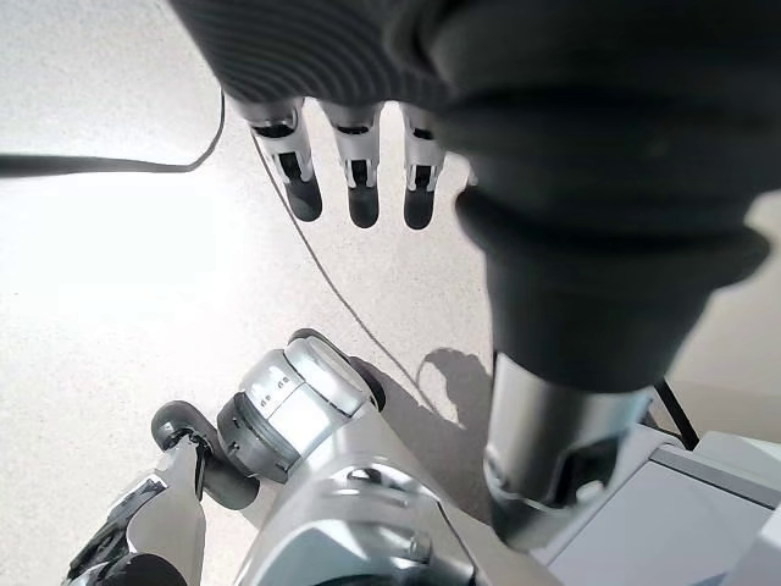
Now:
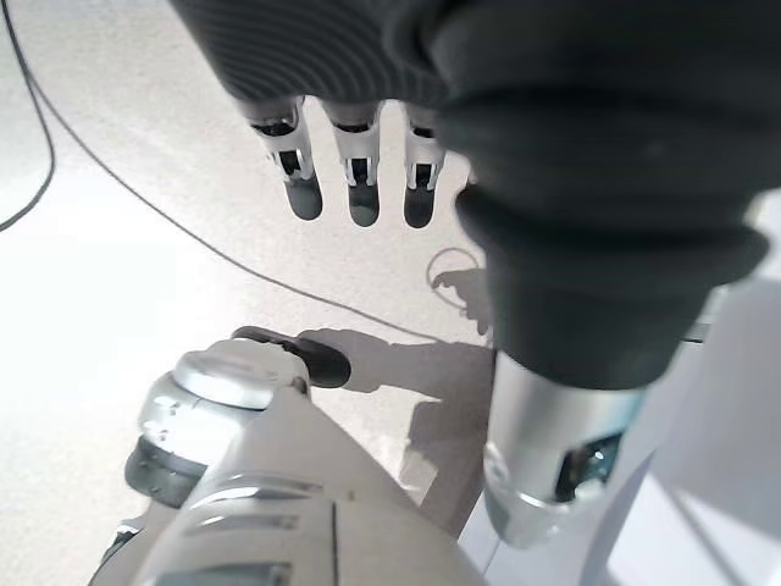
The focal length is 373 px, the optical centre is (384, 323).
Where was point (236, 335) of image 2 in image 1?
[298, 333]
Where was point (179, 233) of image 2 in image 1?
[289, 230]
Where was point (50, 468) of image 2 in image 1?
[90, 389]
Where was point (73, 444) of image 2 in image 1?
[120, 376]
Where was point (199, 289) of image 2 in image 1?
[285, 282]
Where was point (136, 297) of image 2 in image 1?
[231, 268]
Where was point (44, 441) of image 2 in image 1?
[97, 362]
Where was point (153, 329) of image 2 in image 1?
[233, 300]
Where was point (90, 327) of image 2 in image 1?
[183, 280]
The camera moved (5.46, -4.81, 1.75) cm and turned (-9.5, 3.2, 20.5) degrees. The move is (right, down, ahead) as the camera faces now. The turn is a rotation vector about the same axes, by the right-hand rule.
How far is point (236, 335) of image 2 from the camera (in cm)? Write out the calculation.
Same point in image 1: (298, 333)
Lens distortion: small
Corrected for the turn = (298, 333) rotated by (9.5, -3.2, -20.5) degrees = (274, 306)
Disparity in x = 274 - 236 = 38 px
Pixels from centre = 274 - 384 = -110 px
Depth = (focal length × move right - pixels from centre × move ahead) / disparity = (373 × 5.46 - (-110) × 1.75) / 38 = (2036.58 - (-192.5)) / 38 = 2229.08 / 38 = 58.7 cm
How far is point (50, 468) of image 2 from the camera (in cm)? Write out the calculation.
Same point in image 1: (90, 389)
Lens distortion: small
Corrected for the turn = (90, 389) rotated by (9.5, -3.2, -20.5) degrees = (99, 432)
Disparity in x = 99 - 50 = 49 px
Pixels from centre = 99 - 384 = -285 px
Depth = (focal length × move right - pixels from centre × move ahead) / disparity = (373 × 5.46 - (-285) × 1.75) / 49 = (2036.58 - (-498.75)) / 49 = 2535.33 / 49 = 51.7 cm
